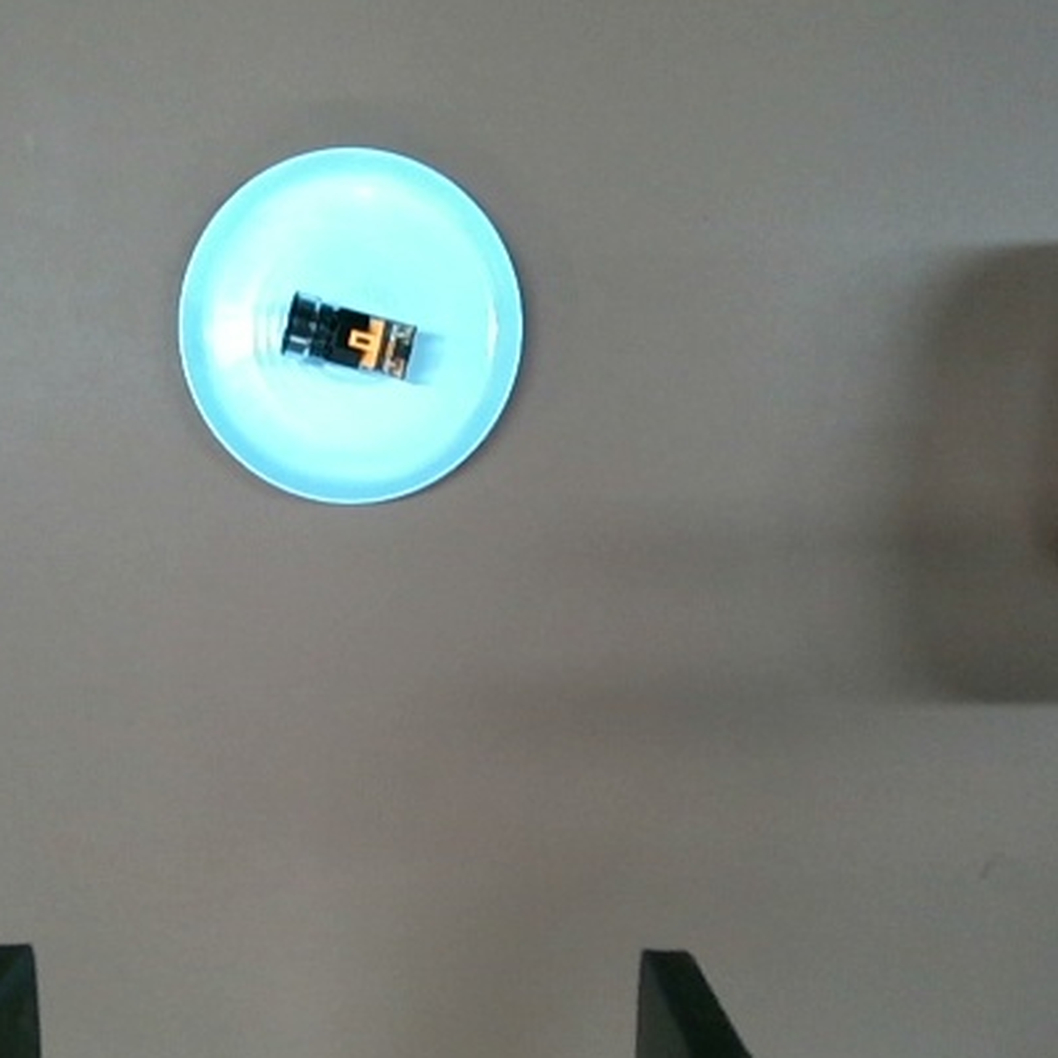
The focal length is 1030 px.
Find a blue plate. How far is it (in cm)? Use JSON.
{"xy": [360, 228], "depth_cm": 55.0}
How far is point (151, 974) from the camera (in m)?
0.646
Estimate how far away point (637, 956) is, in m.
0.635
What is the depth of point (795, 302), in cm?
55.7
